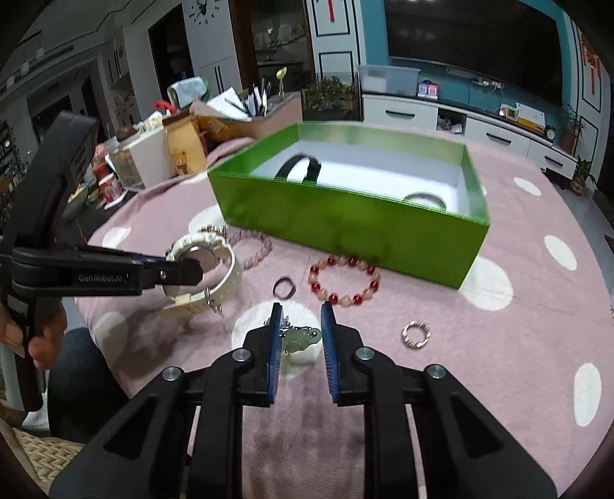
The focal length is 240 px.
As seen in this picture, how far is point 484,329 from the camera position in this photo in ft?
0.470

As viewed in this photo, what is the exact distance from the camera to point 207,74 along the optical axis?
217.4 centimetres

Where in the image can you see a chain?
(301, 340)

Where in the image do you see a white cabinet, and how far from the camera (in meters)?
(480,123), 1.205 meters

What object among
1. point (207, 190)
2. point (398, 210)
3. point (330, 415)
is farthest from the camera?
point (207, 190)

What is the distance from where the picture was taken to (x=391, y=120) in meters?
1.568

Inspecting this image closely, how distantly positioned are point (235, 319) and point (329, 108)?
2.064m

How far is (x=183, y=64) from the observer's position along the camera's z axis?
2.753m

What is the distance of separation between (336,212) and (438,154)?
8.47 inches

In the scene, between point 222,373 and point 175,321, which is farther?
point 175,321

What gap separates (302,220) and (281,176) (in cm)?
8.9

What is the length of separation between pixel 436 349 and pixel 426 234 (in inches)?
3.43

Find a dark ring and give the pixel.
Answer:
(284, 287)

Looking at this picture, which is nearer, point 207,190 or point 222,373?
point 222,373

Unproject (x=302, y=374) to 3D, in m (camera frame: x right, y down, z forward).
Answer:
(-0.001, 0.086, 0.146)

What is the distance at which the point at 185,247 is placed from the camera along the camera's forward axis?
167 millimetres

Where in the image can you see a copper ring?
[416,334]

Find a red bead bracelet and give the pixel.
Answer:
[344, 282]

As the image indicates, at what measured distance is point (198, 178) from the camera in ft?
1.358

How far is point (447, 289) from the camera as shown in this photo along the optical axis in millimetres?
179

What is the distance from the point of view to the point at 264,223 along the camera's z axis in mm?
245

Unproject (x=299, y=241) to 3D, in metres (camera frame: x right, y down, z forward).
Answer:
(-0.004, -0.008, 0.237)
